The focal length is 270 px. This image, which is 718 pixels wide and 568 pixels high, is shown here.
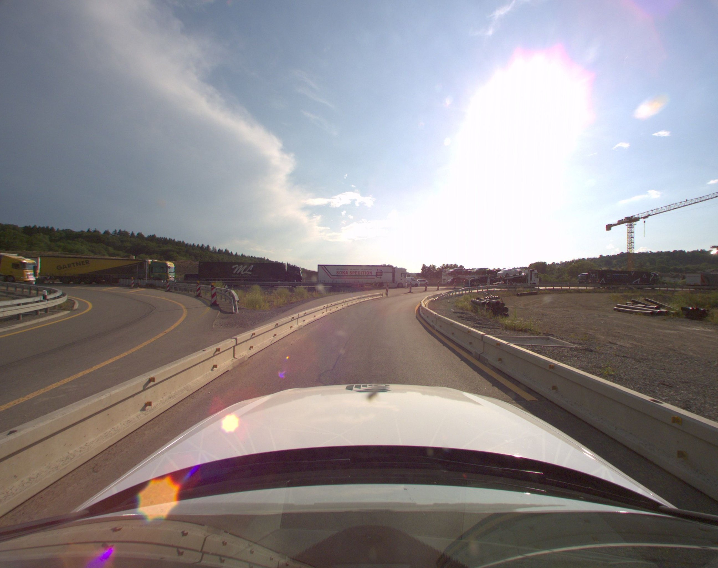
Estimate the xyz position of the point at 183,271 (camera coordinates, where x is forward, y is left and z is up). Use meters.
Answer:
(64.52, 43.31, 2.64)

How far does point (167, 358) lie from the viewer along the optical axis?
5.55 m

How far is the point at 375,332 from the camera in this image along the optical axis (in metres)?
8.45

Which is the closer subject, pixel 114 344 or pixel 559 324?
pixel 114 344

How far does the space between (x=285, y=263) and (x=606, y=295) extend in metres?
51.5

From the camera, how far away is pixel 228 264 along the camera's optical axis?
44182mm

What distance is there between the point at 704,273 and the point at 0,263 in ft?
443

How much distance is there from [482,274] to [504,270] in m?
5.89

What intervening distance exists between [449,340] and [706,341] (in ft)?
29.4

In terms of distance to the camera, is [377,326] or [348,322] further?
[348,322]

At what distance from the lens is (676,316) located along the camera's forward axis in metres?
18.6

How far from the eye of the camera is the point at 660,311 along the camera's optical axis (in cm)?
1961

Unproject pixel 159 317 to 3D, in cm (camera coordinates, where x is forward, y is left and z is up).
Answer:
(1240, 944, -160)

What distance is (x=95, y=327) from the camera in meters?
9.96

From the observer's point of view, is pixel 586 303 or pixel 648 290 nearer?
pixel 586 303

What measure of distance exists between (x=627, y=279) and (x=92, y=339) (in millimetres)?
84697

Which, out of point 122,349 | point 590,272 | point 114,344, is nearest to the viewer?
point 122,349

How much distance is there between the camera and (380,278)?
4934 centimetres

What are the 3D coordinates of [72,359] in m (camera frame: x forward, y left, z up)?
(5.70, 6.18, -1.62)

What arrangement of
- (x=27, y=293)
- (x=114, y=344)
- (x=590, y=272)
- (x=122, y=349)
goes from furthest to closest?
(x=590, y=272), (x=27, y=293), (x=114, y=344), (x=122, y=349)

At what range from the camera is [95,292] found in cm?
3077

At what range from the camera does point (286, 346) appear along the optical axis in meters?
6.48

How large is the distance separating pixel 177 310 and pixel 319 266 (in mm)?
32306
